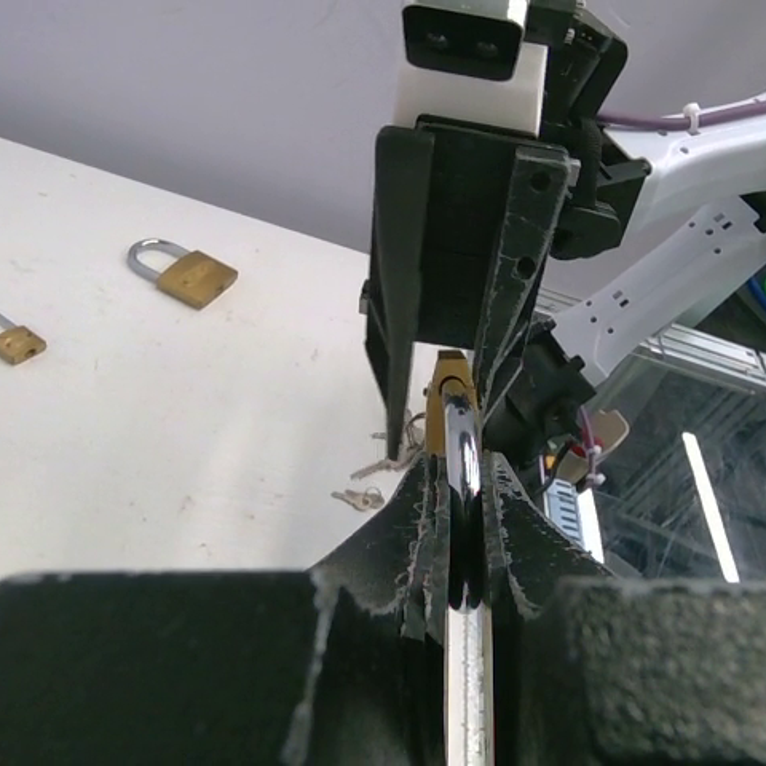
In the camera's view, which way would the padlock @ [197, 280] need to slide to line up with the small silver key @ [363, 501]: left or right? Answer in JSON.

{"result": "right"}

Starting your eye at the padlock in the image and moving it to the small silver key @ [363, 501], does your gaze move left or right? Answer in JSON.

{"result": "right"}

